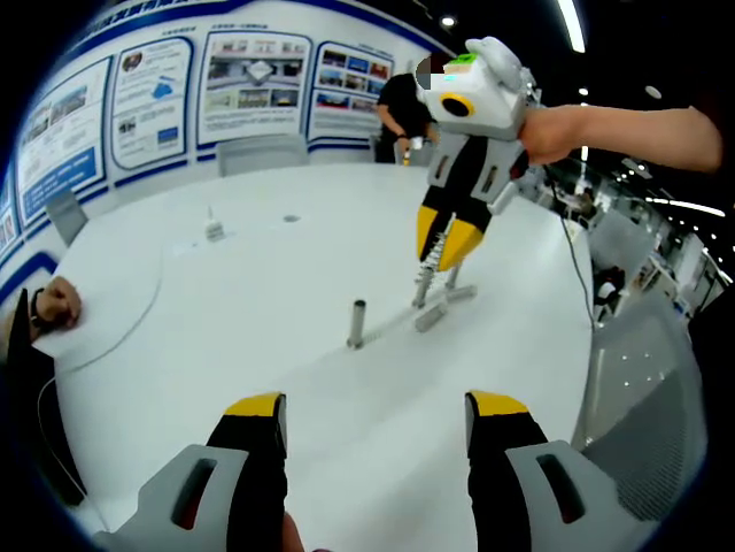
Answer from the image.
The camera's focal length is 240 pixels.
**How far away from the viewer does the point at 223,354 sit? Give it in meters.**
0.205 m.

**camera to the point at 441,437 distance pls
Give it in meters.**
0.172 m.

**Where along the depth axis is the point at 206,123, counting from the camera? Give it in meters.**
1.248 m.

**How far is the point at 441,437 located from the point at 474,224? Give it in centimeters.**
17.8 cm.

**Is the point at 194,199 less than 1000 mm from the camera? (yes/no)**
Yes.

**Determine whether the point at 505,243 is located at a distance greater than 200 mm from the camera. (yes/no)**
Yes.

